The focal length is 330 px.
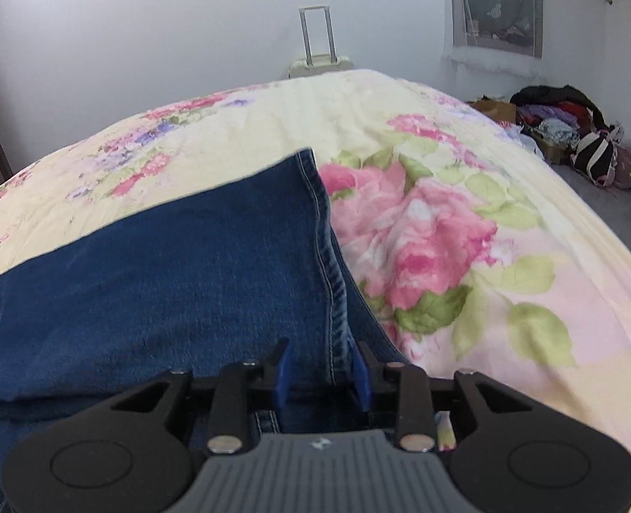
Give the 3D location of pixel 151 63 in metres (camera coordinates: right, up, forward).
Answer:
(-1.013, 1.199, 1.580)

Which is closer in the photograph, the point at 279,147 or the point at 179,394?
the point at 179,394

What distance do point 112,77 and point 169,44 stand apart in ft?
1.452

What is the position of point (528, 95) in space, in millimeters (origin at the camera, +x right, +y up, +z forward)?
(1438, 1121, 1684)

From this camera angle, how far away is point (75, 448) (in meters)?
0.043

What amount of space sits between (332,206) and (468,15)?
7.283ft

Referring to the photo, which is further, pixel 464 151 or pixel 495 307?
pixel 464 151

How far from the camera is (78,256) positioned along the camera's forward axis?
0.255m

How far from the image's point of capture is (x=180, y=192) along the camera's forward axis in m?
0.358

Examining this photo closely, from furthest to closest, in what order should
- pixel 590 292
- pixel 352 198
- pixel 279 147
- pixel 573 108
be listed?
pixel 573 108 > pixel 279 147 > pixel 352 198 > pixel 590 292

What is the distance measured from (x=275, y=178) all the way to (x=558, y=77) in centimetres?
277.0

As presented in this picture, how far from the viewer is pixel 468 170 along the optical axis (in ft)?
0.933

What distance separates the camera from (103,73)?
5.045ft

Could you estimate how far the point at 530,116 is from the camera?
1653mm

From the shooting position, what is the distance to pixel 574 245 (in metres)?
0.235

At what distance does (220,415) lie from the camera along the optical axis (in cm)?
6.5

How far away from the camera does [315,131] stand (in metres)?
0.444

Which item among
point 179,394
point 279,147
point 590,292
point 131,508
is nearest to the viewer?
point 131,508

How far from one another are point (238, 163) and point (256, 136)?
3.87 inches

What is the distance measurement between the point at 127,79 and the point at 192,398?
225.0cm

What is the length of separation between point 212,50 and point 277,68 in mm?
414

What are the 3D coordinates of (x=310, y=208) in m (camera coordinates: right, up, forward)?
(-0.003, 0.034, 0.233)

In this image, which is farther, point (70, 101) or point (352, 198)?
point (70, 101)
